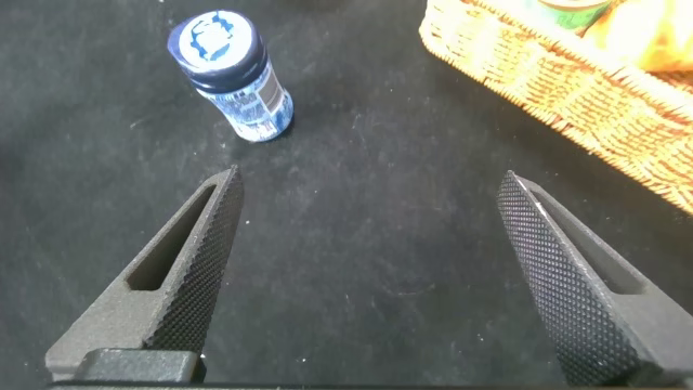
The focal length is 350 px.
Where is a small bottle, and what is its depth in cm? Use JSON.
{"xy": [218, 49], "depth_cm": 19.3}
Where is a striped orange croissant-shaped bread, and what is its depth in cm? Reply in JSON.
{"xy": [643, 33], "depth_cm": 20.2}
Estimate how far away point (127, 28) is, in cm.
31.6
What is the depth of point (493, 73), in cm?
23.9
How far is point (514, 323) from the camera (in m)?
0.207
